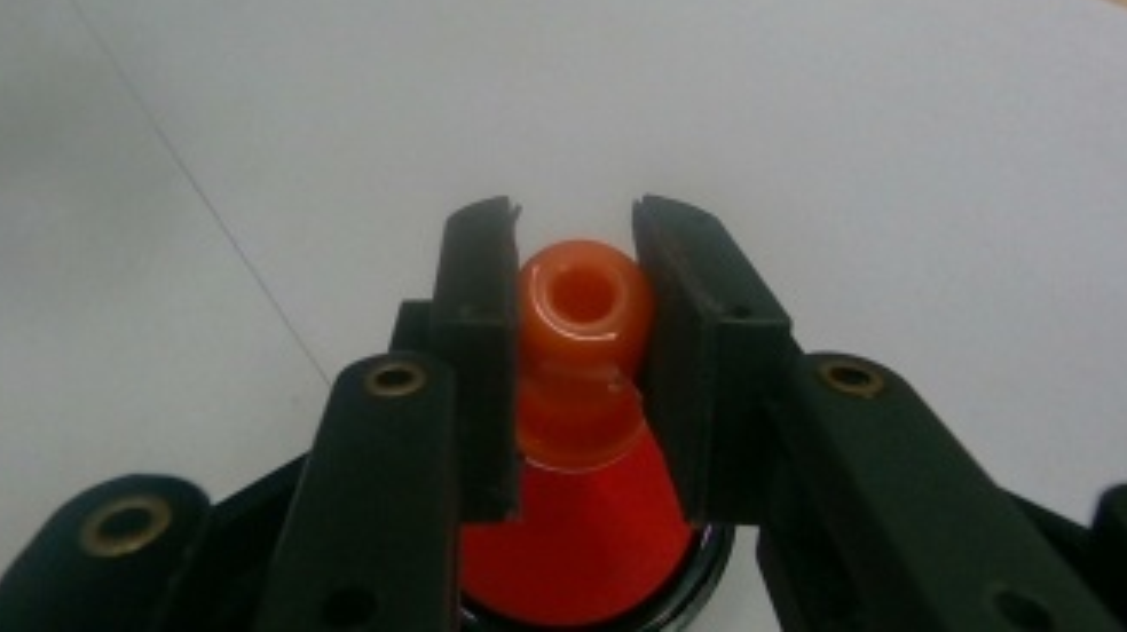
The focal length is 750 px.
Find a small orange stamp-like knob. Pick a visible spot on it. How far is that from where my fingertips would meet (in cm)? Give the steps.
Where the fingertips would meet: at (569, 262), depth ~ 11.2 cm
Small orange stamp-like knob: at (585, 297), depth ~ 9.4 cm
Forward = object depth - fingertip depth = 9.4 - 11.2 = -1.8 cm
Right of the fingertips ~ 0.1 cm
Down from the fingertips ~ 0.3 cm
Distance = sqrt(forward**2 + right**2 + down**2) = sqrt((-1.8)**2 + 0.1**2 + 0.3**2) = 1.8 cm
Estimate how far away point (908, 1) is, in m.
0.274
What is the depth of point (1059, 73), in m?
0.241
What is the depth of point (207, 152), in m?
0.232
